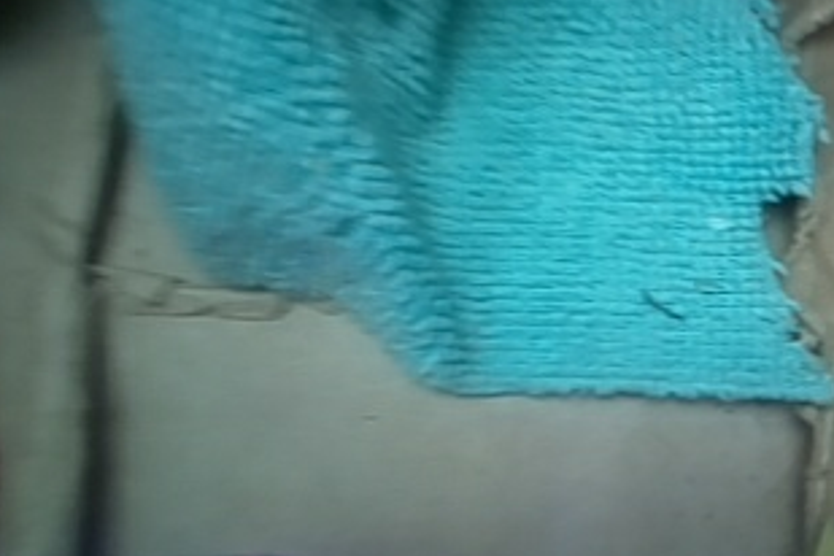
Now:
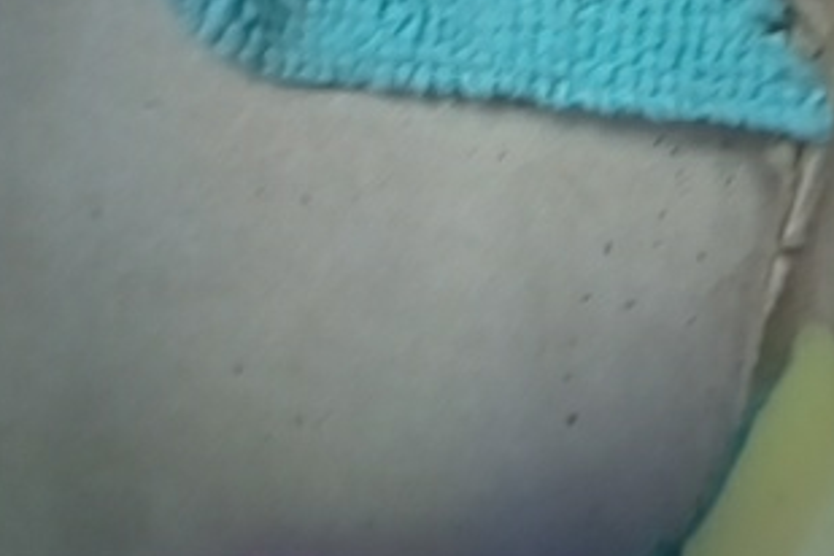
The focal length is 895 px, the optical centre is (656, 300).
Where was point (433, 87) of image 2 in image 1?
[574, 390]
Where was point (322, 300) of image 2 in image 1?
[501, 540]
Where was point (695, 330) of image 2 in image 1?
[753, 528]
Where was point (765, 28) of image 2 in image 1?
[789, 337]
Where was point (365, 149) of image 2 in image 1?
[523, 433]
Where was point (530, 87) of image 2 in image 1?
[641, 385]
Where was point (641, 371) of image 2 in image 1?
out of view
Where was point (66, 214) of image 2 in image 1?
[311, 502]
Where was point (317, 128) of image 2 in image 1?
[488, 422]
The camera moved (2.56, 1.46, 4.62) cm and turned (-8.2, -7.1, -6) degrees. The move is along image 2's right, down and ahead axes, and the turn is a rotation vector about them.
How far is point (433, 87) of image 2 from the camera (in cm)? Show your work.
Match in image 1: (574, 390)
Lens distortion: small
Corrected for the turn = (574, 390) rotated by (8.2, 7.1, 6) degrees = (683, 258)
Disparity in x = 683 - 433 = 250 px
Pixels from centre = 683 - 656 = 27 px
Depth = (focal length · move right - pixels from centre · move ahead) / disparity = (895 · 2.56 - 27 · 4.62) / 250 = (2291.2 - 124.74) / 250 = 2166.46 / 250 = 8.7 cm
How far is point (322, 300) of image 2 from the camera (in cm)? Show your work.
Match in image 1: (501, 540)
Lens distortion: small
Corrected for the turn = (501, 540) rotated by (8.2, 7.1, 6) degrees = (599, 394)
Disparity in x = 599 - 322 = 277 px
Pixels from centre = 599 - 656 = -57 px
Depth = (focal length · move right - pixels from centre · move ahead) / disparity = (895 · 2.56 - (-57) · 4.62) / 277 = (2291.2 - (-263.34)) / 277 = 2554.54 / 277 = 9.2 cm
